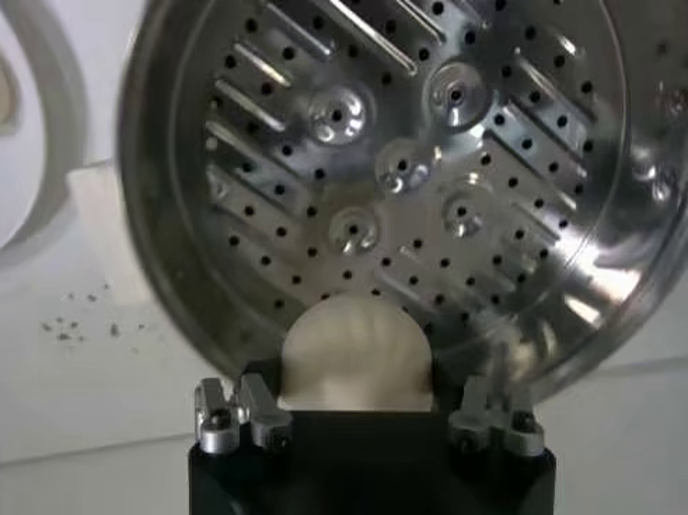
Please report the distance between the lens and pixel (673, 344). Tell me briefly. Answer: Pixel (673, 344) sits 0.555 metres from the camera.
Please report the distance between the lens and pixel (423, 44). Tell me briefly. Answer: The depth of pixel (423, 44) is 0.267 metres.
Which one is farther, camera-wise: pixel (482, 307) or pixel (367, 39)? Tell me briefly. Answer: Depth comparison of pixel (482, 307) and pixel (367, 39): the farther is pixel (482, 307).
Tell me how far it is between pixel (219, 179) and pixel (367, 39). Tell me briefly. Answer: The estimated distance from pixel (367, 39) to pixel (219, 179) is 0.123 metres.
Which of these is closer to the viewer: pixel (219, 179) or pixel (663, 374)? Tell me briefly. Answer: Pixel (219, 179) and pixel (663, 374) differ in depth, and the closer of them is pixel (219, 179).
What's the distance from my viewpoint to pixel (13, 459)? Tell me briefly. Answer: The distance between the lens and pixel (13, 459) is 0.538 metres.
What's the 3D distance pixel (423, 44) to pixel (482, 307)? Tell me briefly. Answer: Pixel (423, 44) and pixel (482, 307) are 0.182 metres apart.
